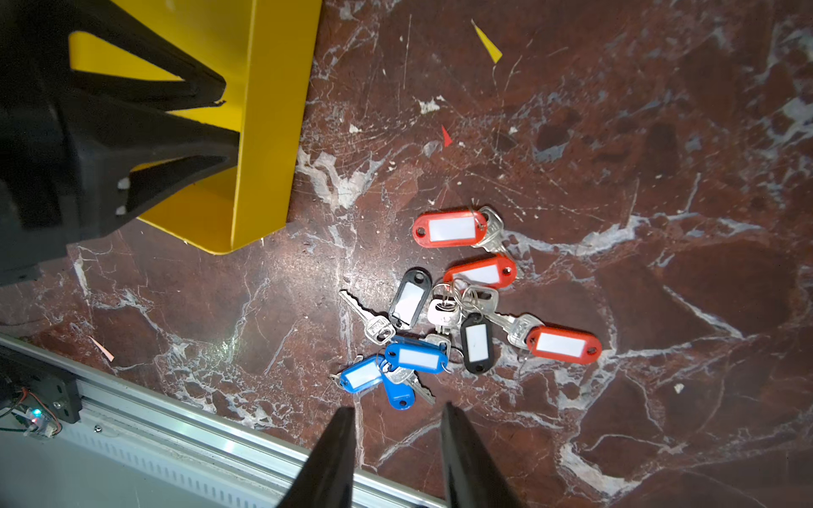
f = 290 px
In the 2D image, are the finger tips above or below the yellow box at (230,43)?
below
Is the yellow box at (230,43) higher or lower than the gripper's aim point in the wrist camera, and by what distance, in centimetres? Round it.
up by 12
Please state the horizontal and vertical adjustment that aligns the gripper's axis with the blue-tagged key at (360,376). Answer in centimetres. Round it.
left by 3, then down by 11
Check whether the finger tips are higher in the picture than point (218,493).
yes
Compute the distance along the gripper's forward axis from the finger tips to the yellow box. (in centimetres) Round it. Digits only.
16
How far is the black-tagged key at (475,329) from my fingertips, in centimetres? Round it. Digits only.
13
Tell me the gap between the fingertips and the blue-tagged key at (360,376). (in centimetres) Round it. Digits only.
16
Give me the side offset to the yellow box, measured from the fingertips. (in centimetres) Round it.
left by 11
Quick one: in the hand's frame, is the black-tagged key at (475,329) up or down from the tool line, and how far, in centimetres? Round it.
down by 5
